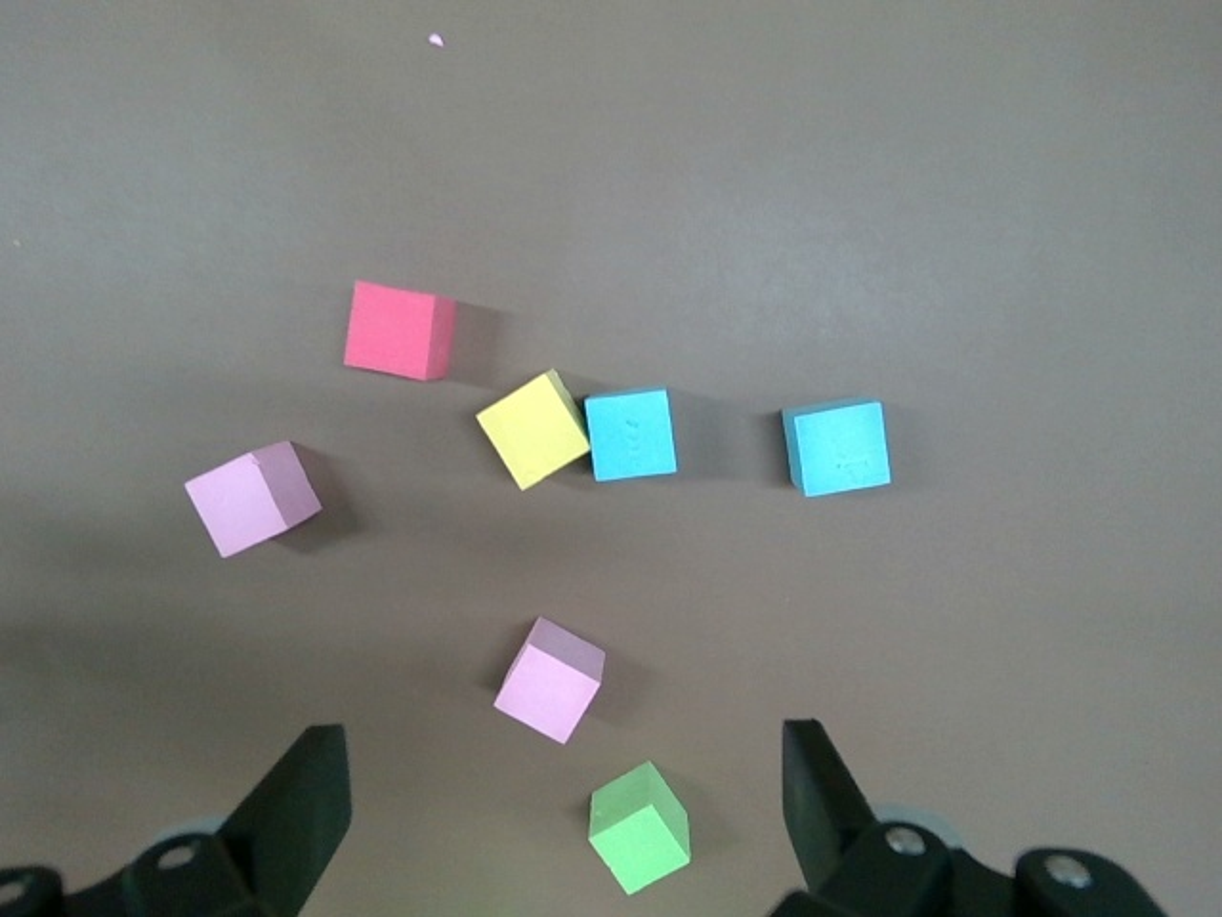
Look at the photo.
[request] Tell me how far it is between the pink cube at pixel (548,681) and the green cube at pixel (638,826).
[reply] 13.7 centimetres.
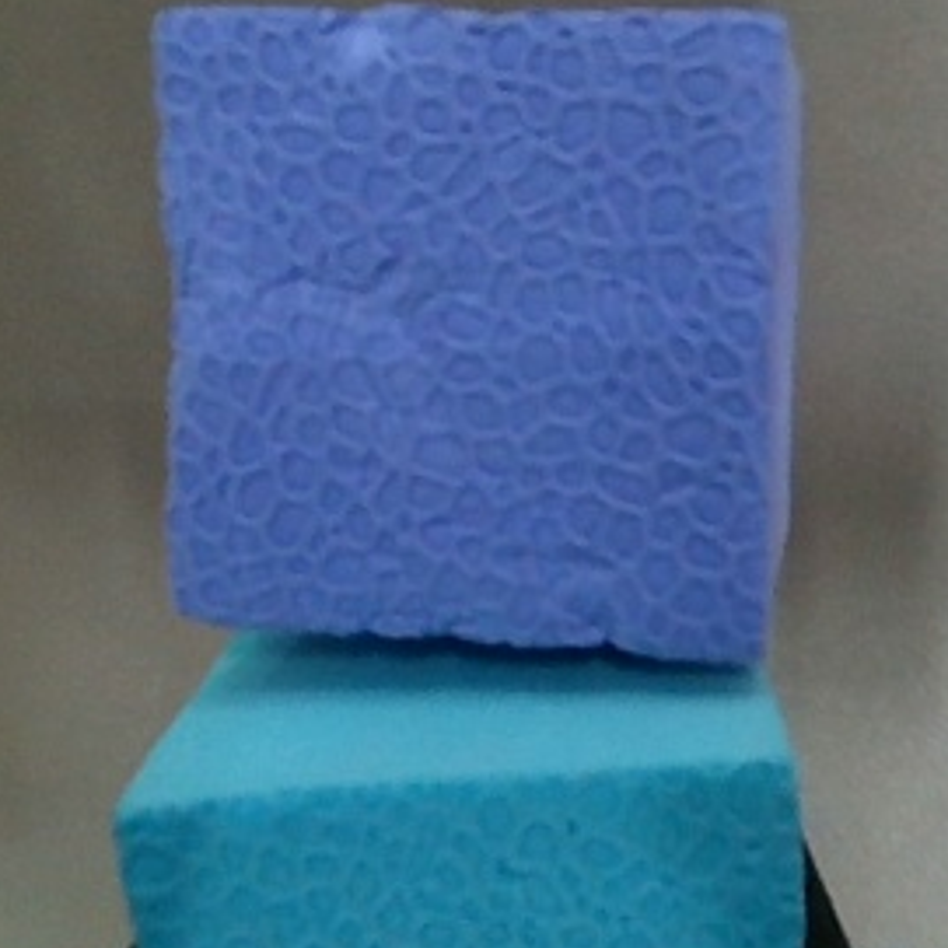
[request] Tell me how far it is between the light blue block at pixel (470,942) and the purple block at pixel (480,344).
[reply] 5.3 centimetres.
